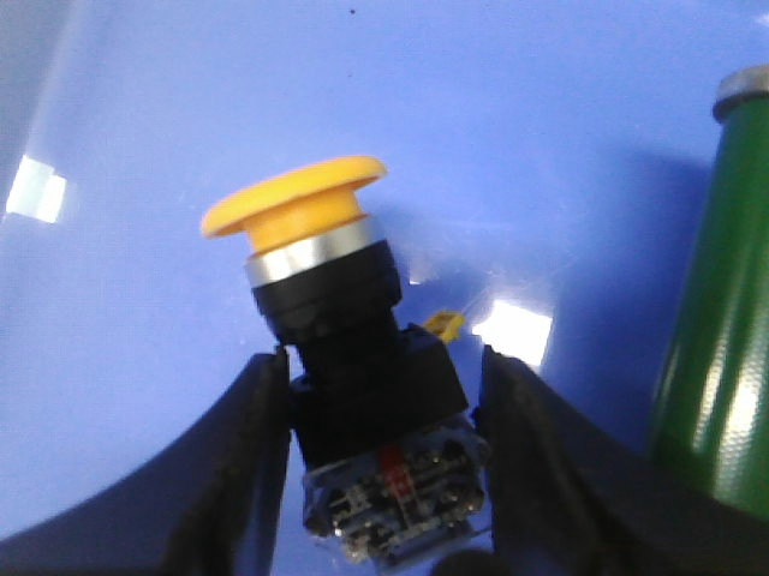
If the arm picks up the button at (350,383) and sets it down on the belt at (715,311), is its sideways motion in the image leftward?

no

Mirror this picture across its vertical midline: is the belt at (715,311) now left or right of centre?

left

